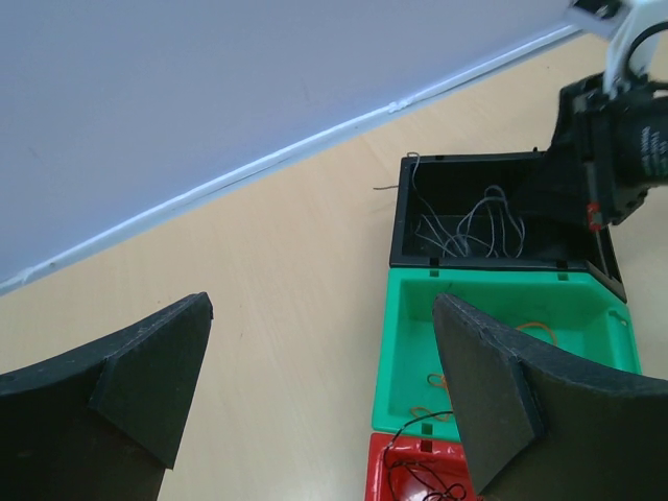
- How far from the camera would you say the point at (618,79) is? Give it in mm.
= 251
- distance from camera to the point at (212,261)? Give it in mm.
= 459
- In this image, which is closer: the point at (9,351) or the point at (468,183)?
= point at (468,183)
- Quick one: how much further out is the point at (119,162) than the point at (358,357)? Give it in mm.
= 106
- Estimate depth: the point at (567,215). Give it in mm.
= 315
